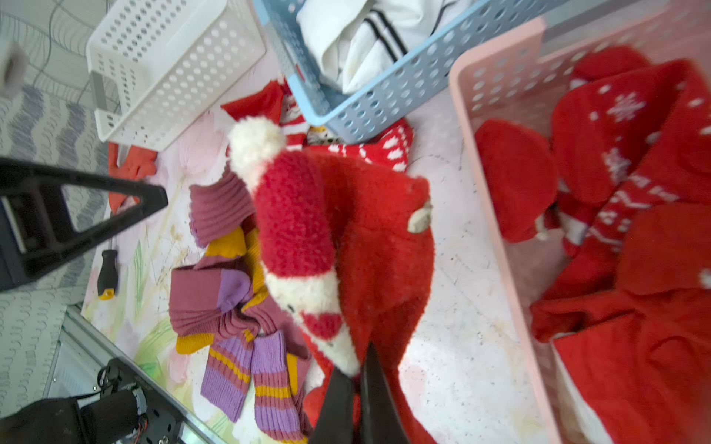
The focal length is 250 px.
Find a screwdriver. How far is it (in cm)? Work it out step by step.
Pixel: (107, 282)
Edges: (107, 249), (107, 299)
Span in the image = 299 − 249 = 50 px
True span ≈ 8.7 cm
Depth = focal length × true span ÷ span in the image = 250 × 8.7 ÷ 50 = 43.5 cm
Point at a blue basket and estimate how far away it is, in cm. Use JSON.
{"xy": [356, 116], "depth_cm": 23.5}
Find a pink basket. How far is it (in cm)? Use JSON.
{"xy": [509, 84], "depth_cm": 21.1}
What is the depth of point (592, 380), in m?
0.156
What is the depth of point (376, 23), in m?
0.226
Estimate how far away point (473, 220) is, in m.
0.246
